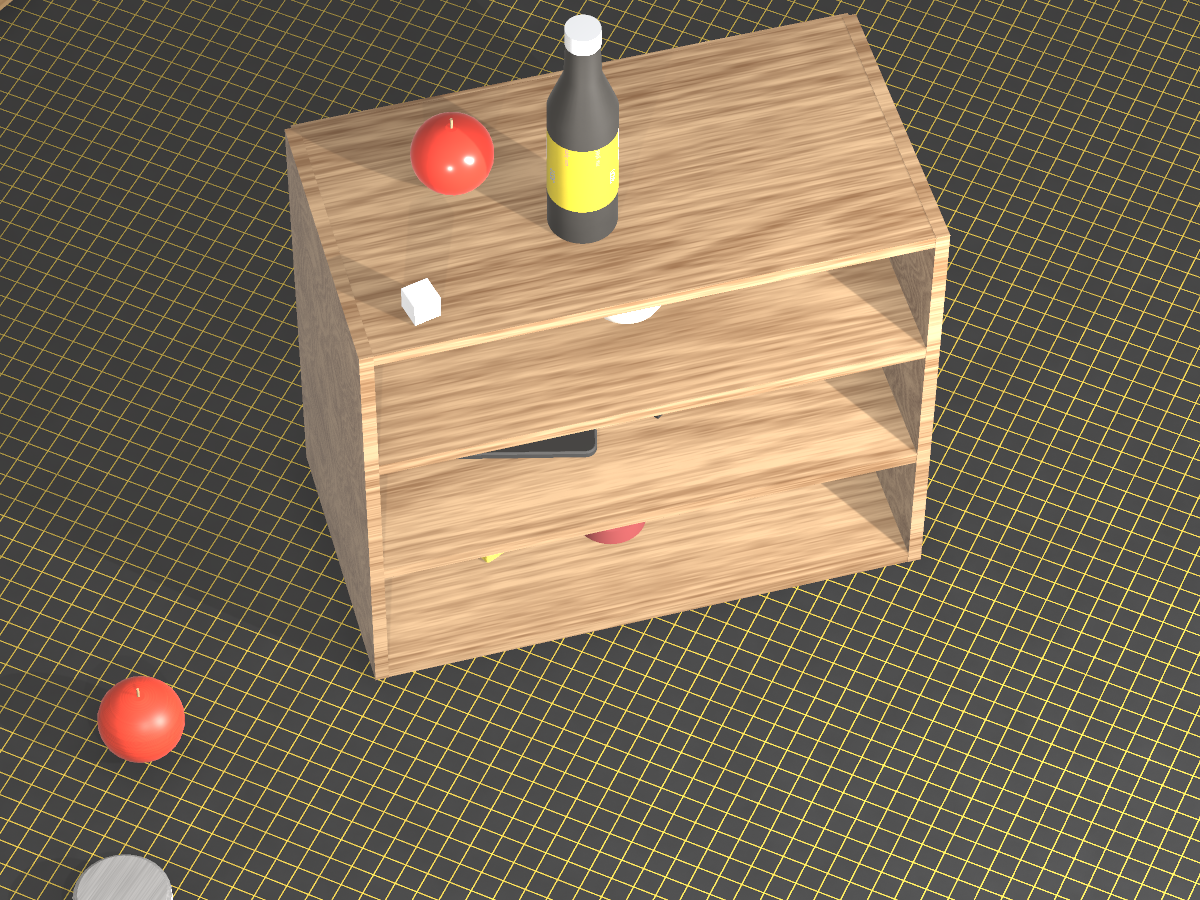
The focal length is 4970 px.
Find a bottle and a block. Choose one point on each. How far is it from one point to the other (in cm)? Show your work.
Bottle: pixel (582, 140), depth ~ 406.9 cm
Block: pixel (421, 301), depth ~ 409.7 cm
Difference across the image ~ 18.7 cm
Depth difference = 409.7 - 406.9 = 2.8 cm
Straight-line distance = sqrt(difference across the image**2 + depth difference**2) = sqrt(18.7**2 + 2.8**2) = 18.9 cm
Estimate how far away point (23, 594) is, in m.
4.499
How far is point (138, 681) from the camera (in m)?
4.356
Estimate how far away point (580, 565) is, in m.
4.507
